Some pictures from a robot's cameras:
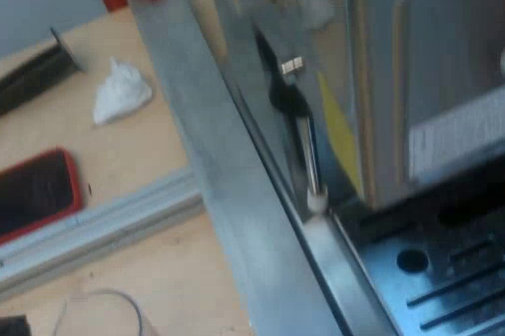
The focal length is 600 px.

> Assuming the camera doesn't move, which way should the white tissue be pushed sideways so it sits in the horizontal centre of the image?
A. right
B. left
A.
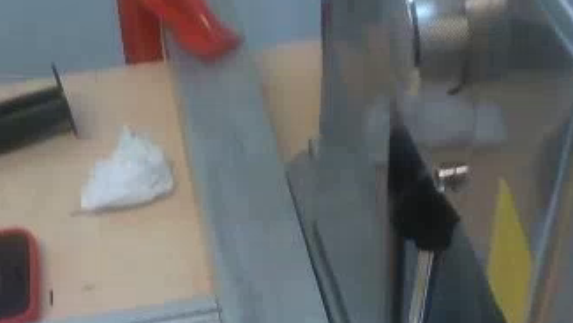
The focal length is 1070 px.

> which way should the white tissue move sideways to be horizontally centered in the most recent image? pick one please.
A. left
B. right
B.
